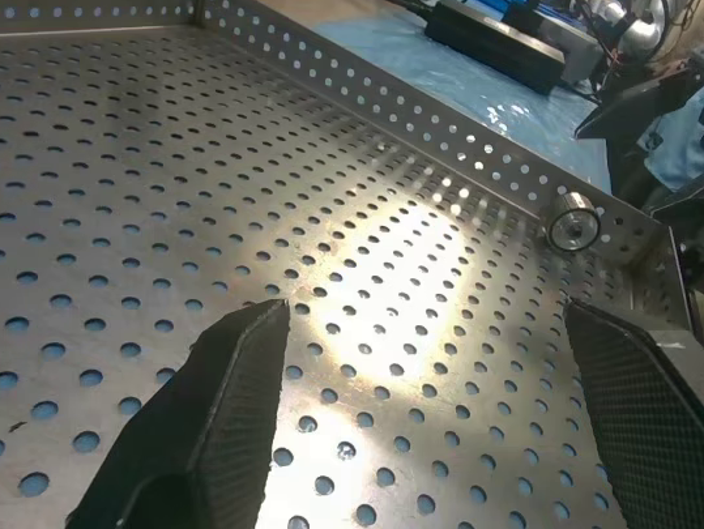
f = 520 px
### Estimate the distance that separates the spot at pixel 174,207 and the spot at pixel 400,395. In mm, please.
128 mm

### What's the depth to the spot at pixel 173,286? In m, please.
0.20 m

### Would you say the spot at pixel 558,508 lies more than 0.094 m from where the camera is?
yes

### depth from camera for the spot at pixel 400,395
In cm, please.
19 cm

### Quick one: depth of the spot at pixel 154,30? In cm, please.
38 cm

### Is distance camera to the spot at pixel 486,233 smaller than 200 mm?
no

